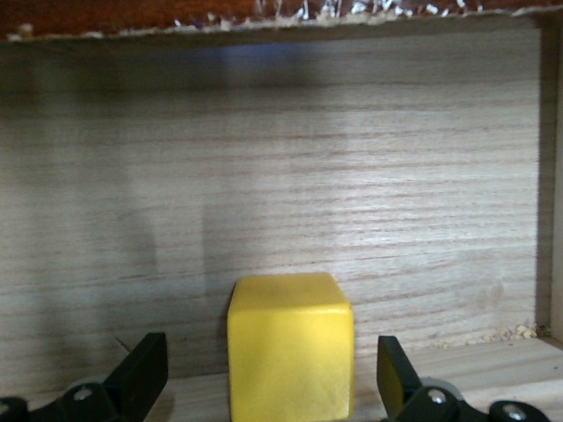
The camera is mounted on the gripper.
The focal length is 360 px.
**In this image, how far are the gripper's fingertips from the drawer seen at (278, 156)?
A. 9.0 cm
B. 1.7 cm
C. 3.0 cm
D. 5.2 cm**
A.

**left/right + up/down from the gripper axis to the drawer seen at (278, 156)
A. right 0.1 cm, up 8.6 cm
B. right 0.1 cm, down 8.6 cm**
A.

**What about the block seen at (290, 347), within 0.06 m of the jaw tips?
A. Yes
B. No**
A.

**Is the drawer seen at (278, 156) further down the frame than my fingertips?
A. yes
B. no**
B.

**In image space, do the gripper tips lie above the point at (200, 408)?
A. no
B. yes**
B.

